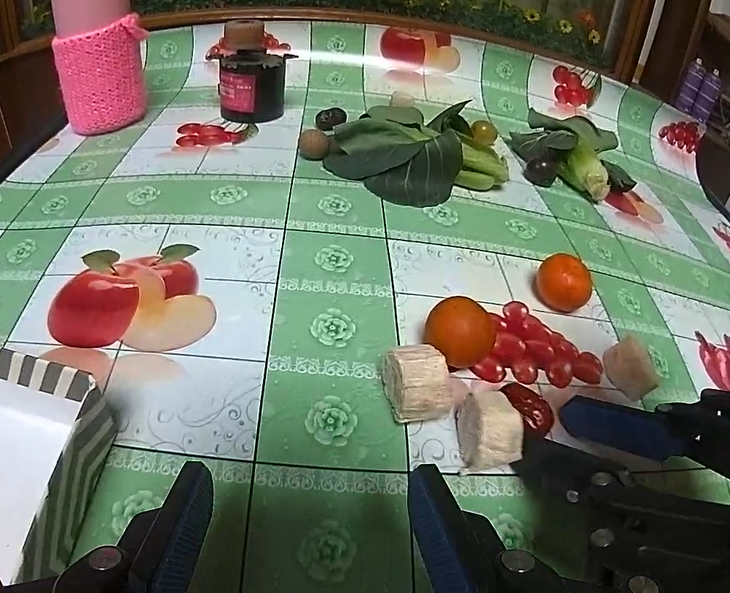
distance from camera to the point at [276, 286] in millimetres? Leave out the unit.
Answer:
219
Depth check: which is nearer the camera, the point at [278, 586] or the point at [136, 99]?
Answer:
point at [278, 586]
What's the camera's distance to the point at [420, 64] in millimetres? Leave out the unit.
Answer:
465
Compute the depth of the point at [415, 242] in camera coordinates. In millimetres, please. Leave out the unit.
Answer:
262
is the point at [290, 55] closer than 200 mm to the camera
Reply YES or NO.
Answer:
NO
